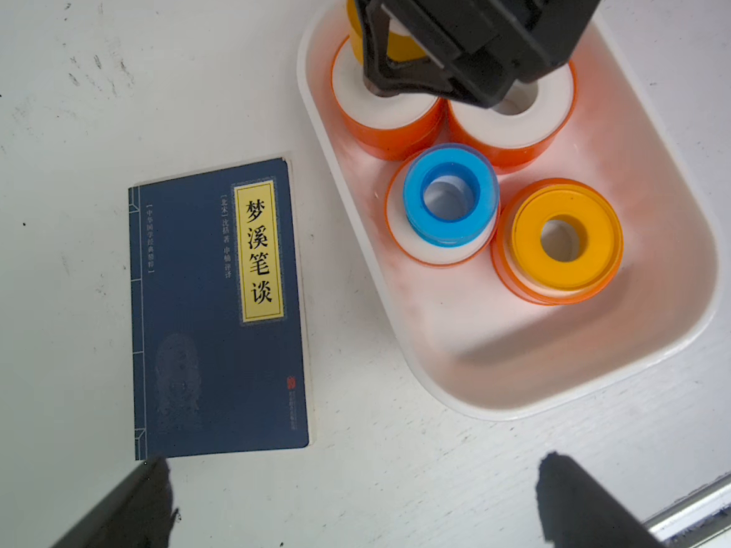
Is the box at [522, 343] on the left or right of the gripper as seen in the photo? Right.
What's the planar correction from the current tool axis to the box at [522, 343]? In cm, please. 9.8 cm right, 8.6 cm down.
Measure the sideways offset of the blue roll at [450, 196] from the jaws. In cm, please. 5.1 cm right.
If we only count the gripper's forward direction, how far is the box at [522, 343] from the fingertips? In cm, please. 14.7 cm.
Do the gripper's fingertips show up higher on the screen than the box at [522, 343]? No.
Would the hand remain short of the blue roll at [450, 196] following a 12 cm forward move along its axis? Yes.
